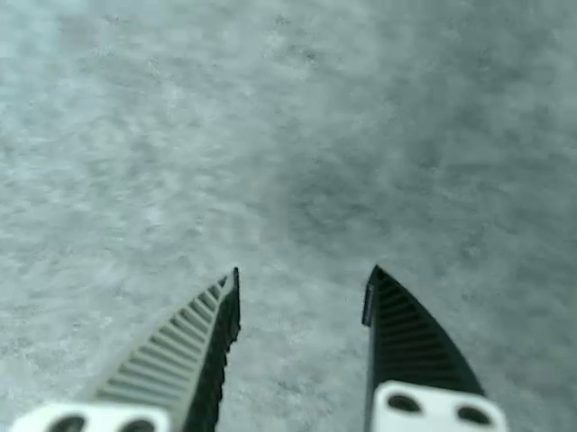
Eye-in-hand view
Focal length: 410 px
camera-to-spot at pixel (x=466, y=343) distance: 6 inches
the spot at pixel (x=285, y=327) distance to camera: 6 inches
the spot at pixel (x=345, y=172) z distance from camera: 5 inches
